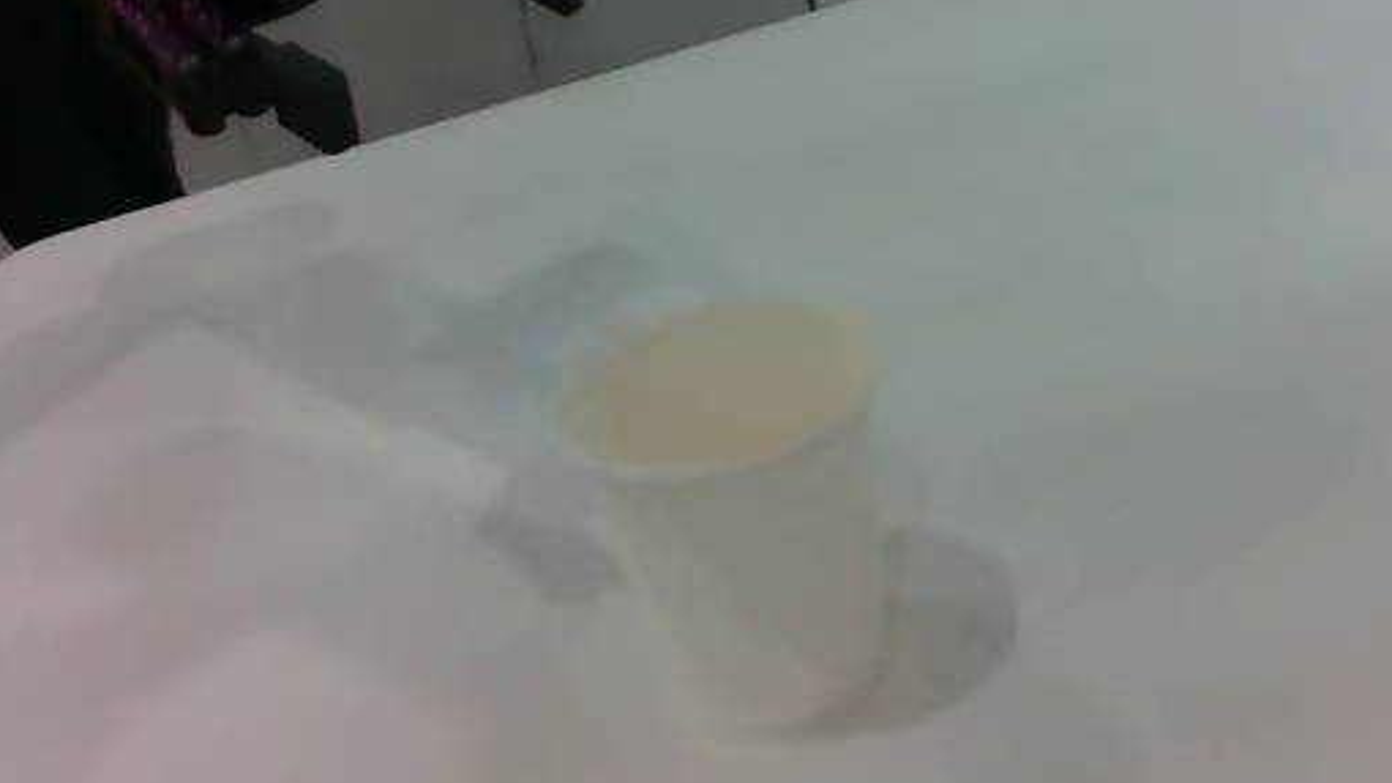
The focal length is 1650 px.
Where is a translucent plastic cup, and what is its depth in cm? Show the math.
Position in the image: (716, 426)
Endpoints: (711, 310), (738, 726)
Apparent size = sqrt((738 - 711)^2 + (726 - 310)^2) = 417 px
Real size: about 9.8 cm
Depth = focal length * real size / apparent size = 1650 * 9.8 / 417 = 38.8 cm
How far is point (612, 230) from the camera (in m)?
0.633
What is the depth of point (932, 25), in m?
0.771
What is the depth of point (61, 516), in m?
0.515
